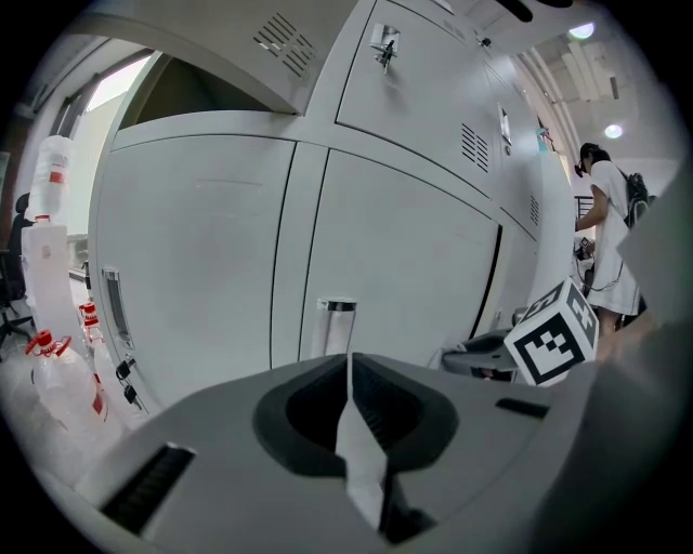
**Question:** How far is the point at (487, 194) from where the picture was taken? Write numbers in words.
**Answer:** eight inches

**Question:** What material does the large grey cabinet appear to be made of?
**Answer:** The cabinet appears to be made of painted metal.

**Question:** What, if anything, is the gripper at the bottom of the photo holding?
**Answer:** The gripper does not appear to be holding any object.

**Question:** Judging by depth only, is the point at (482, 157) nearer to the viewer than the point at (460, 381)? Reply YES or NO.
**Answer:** NO

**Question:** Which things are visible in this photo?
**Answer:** The photo shows a grey cabinet with several doors, keys in a lock, plastic water bottles, a black-and-white patterned cube, a person wearing a backpack, a dark office chair, ceiling lights, and part of a gripper.

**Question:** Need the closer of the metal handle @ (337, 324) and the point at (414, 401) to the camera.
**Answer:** the point at (414, 401)

